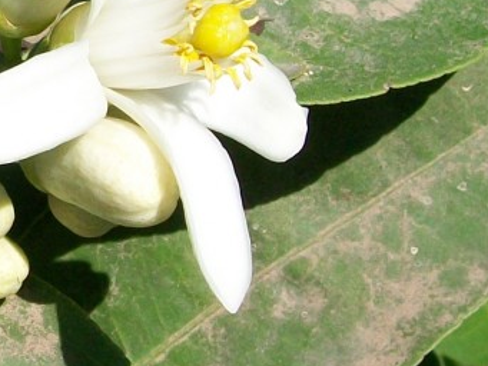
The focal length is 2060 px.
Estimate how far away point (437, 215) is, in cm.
22.6
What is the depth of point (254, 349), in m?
0.222
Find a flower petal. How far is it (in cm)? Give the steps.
Position in the image: (201, 192)
Endpoints: (156, 95), (245, 296)
Size in pixels = √((245 − 156)² + (296 − 95)²) = 220 px
Real size ≈ 2.1 cm
Depth = focal length × real size ÷ size in pixels = 2060 × 2.1 ÷ 220 = 19.7 cm
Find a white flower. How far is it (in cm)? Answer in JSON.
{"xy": [145, 39], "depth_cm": 19.7}
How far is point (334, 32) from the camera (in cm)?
20.9
